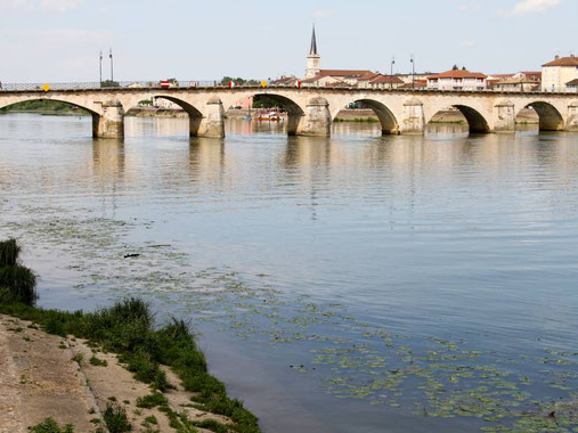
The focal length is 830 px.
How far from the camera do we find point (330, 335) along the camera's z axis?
45.6 ft

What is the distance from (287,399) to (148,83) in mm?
67366

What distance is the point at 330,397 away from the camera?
1125 centimetres

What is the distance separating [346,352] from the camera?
13.0m

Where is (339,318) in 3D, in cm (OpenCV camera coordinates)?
(90, 184, 1488)

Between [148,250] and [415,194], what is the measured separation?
51.1 ft

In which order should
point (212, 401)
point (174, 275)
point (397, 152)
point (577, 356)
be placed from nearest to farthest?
1. point (212, 401)
2. point (577, 356)
3. point (174, 275)
4. point (397, 152)

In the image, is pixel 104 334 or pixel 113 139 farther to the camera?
pixel 113 139

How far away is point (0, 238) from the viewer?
22152 mm

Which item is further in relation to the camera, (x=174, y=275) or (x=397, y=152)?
(x=397, y=152)

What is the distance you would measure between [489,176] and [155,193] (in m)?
18.0

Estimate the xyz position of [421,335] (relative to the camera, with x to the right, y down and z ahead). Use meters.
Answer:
(2.22, 2.00, 13.89)

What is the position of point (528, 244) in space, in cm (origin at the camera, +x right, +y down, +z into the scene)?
(646, 75, 2234)

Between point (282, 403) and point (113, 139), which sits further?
point (113, 139)

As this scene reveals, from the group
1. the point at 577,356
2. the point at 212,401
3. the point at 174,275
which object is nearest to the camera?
the point at 212,401

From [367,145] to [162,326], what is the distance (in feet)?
184

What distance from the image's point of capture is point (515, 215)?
1098 inches

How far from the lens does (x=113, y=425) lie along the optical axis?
9.00m

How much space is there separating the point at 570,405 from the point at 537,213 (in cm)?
1839

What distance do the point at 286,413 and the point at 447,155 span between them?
159ft

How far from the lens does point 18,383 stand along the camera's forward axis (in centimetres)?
970

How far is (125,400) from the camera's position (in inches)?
396

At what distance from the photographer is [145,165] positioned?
47077mm
